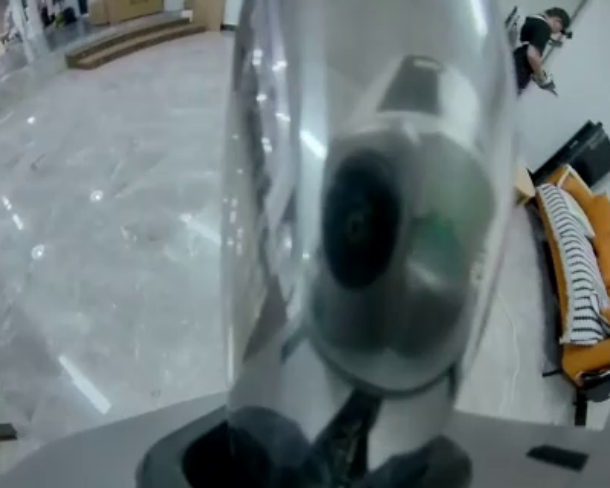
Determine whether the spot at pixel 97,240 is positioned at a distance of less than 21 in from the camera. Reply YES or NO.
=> NO
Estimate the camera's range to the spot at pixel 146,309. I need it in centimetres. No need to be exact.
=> about 67 cm
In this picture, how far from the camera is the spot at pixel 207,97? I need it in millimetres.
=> about 1460 mm
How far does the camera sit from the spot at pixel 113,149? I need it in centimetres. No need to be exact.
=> about 104 cm
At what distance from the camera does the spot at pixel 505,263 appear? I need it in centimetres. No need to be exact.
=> about 122 cm
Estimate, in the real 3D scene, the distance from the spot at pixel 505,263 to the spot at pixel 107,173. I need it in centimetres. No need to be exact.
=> about 233 cm
